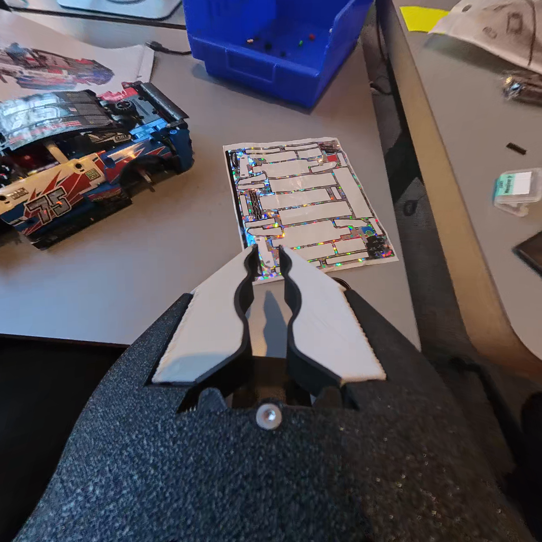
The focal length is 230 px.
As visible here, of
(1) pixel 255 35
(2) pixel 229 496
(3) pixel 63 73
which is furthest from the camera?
(1) pixel 255 35

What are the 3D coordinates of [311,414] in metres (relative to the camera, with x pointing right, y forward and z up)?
(0.009, 0.052, -0.033)

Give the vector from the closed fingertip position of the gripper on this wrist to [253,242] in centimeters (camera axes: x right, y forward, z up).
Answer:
(-1.8, 9.0, 1.7)

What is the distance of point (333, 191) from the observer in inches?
11.00

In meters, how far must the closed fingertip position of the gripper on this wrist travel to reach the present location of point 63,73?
0.471

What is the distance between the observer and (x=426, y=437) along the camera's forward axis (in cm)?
5.2

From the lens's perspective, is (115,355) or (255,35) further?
(255,35)

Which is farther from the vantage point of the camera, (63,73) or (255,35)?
(255,35)

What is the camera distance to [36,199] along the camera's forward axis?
20.7 centimetres

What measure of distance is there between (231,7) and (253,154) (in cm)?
28.8

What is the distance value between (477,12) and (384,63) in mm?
179

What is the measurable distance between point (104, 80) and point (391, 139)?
52.8 cm

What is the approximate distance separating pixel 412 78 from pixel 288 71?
15.5cm

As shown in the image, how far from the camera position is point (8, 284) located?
0.690 ft

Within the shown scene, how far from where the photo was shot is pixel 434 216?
0.203 m

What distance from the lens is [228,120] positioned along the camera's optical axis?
329 mm

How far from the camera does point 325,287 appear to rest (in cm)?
9.9

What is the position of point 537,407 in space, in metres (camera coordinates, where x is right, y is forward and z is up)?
(0.481, 0.410, -0.246)

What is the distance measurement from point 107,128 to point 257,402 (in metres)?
0.288

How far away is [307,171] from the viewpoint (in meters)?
0.293

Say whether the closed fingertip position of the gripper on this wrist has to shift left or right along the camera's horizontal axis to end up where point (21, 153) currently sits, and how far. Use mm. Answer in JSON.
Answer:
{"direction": "left", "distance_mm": 218}

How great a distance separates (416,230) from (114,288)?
4.091ft

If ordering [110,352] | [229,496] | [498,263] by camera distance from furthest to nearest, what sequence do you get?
[110,352]
[498,263]
[229,496]

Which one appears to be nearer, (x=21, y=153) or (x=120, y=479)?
(x=120, y=479)

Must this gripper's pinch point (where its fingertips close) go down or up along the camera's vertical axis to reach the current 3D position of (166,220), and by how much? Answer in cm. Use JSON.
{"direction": "up", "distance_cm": 4.2}

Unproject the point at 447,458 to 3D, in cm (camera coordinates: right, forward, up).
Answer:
(3.8, 4.9, -4.0)

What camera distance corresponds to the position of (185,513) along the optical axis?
3.9 cm
